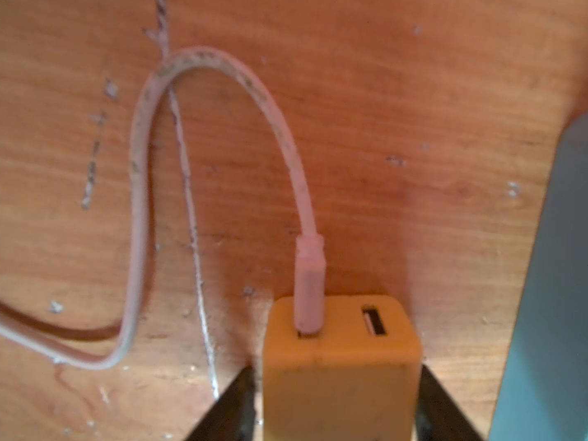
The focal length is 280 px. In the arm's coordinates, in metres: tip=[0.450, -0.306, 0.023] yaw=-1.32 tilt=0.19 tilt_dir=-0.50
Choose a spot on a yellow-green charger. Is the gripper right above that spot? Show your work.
Yellow-green charger: pixel (339, 407)
Spot straight below the gripper: (328, 378)
Offset right in the picture ≈ -0.001 m
Offset up in the picture ≈ 0.016 m (measured in the arm's xy plane; from this camera angle, the point appears below the landing spot)
Picture right, in the arm's axes = (cos(yaw), sin(yaw)) = (cos(-1.32), sin(-1.32)) = (0.248, -0.969)
Picture up, in the arm's axes = (-sin(yaw), cos(yaw)) = (0.969, 0.248)
Move = offset right · picture right + offset up · picture up = -0.001 · (0.248, -0.969) + 0.016 · (0.969, 0.248) = (0.015, 0.005) m
New position = tip + move = (0.450, -0.306) + (0.015, 0.005) = (0.465, -0.301) m
Distance to move = √(0.015² + 0.005²) = 0.016 m
Lined up (within 0.02 m)? 0.016 < 0.02, so yes
